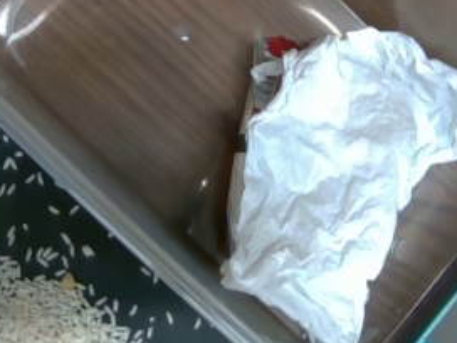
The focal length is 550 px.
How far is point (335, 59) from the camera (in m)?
0.27
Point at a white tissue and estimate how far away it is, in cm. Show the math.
Pixel: (373, 115)
Edge pixels: (245, 136), (397, 215)
Size in pixels = sqrt((397 - 245)^2 + (215 - 136)^2) = 171 px
True size ≈ 8.0 cm
Depth = focal length * true size / size in pixels = 550 * 8.0 / 171 = 25.7 cm
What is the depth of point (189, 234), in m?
0.30
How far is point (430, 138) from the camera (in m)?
0.30
